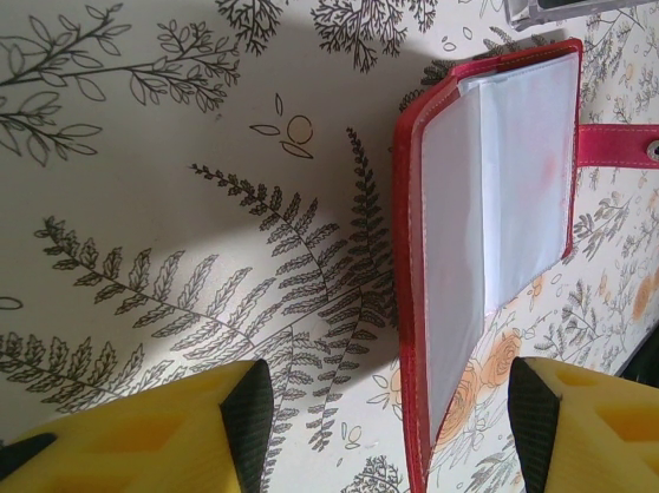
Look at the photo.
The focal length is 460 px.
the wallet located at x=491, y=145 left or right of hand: right
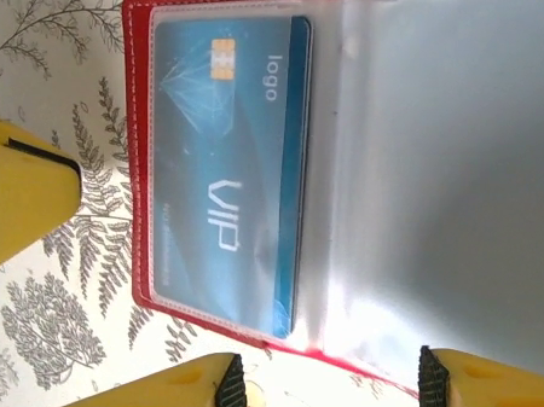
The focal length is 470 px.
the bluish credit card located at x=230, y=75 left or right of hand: left
